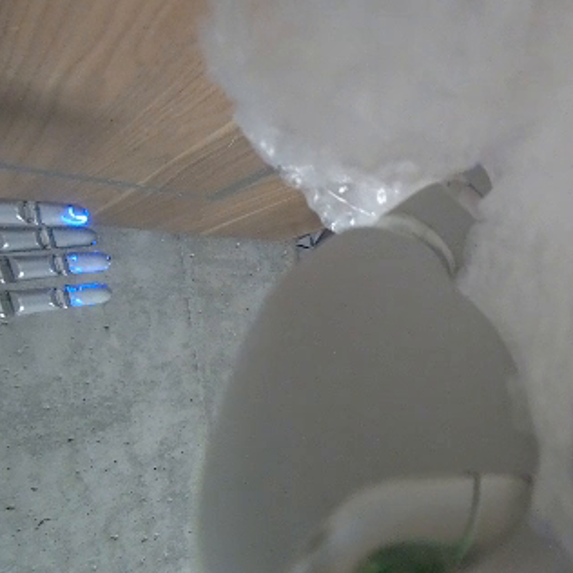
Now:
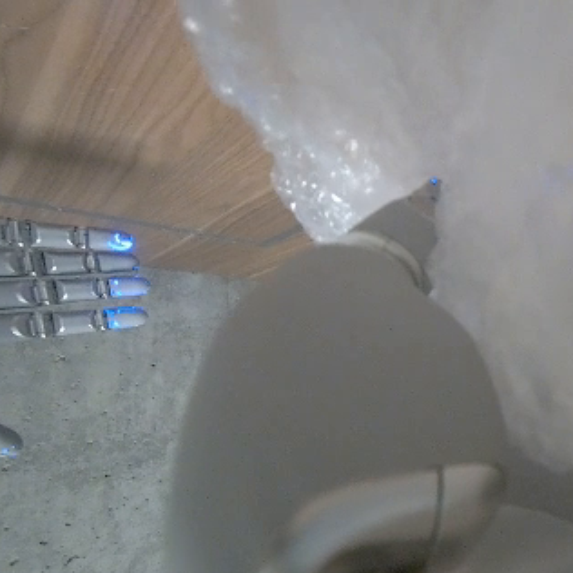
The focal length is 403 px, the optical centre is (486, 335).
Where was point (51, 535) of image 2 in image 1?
[18, 500]
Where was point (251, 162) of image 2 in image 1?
[189, 107]
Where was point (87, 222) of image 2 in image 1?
[12, 177]
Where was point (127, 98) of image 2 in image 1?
[35, 37]
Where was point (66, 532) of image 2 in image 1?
[33, 496]
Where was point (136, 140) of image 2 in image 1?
[53, 85]
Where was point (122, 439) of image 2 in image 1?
[82, 404]
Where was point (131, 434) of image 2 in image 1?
[91, 398]
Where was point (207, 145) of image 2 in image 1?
[135, 91]
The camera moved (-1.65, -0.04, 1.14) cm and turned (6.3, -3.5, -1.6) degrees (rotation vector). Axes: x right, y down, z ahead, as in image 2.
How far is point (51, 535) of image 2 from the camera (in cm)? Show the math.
Same point in image 1: (18, 500)
Lens distortion: small, but non-square pixels can throw off triangulation
Depth ≈ 55.9 cm
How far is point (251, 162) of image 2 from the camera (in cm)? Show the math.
Same point in image 1: (189, 107)
Lens distortion: small, but non-square pixels can throw off triangulation
Depth ≈ 38.2 cm
